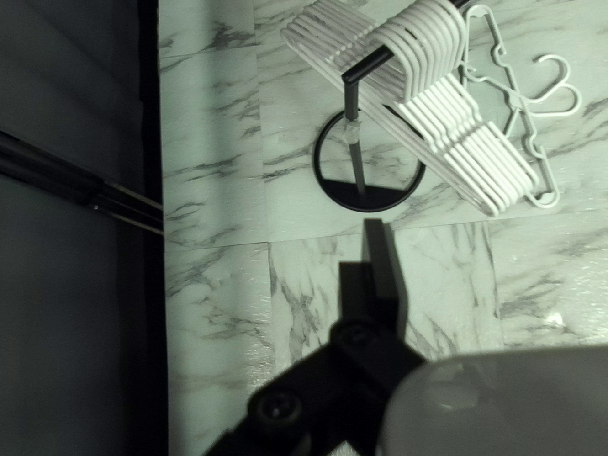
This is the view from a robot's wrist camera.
Q1. Estimate the real-world distance between point (500, 38) and point (317, 284). Use cm. Just the number.
A1. 43.6

Q2. Camera distance of point (133, 336)? Use cm. Just the number.
A2. 83.4

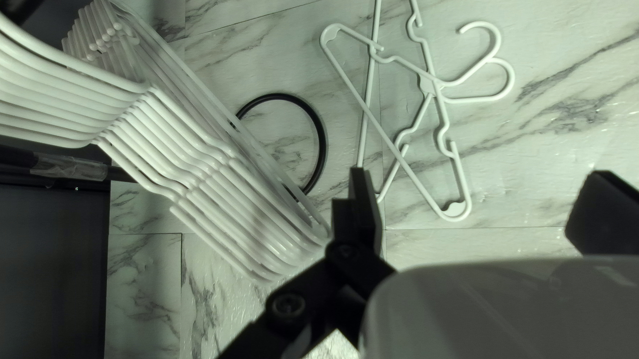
Q3. Estimate the real-world distance between point (442, 256) and point (609, 72). Use cm. Just the number.
A3. 24.0

Q4. Camera distance of point (442, 256)? Use cm. Just the number.
A4. 39.8

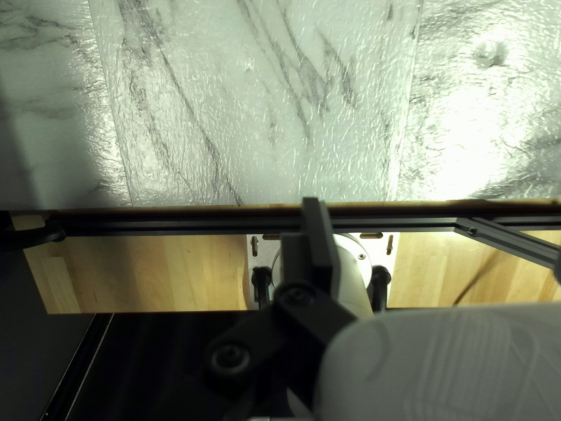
Q5. Estimate the real-world distance between the black rail at (184, 222) and the bench at (254, 117). Use cm. Just the number.
A5. 14.6

Q6. Camera distance of point (417, 209)? Use cm. Just the number.
A6. 50.5

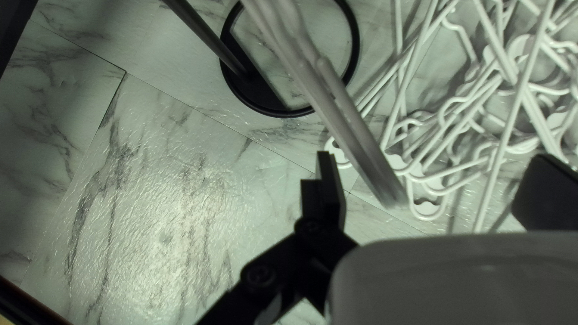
Q7. Estimate the real-world distance between point (78, 249) and point (385, 134). Use cm. Just the number.
A7. 39.4

Q8. Camera distance of point (432, 127)? Use cm. Just the number.
A8. 33.9

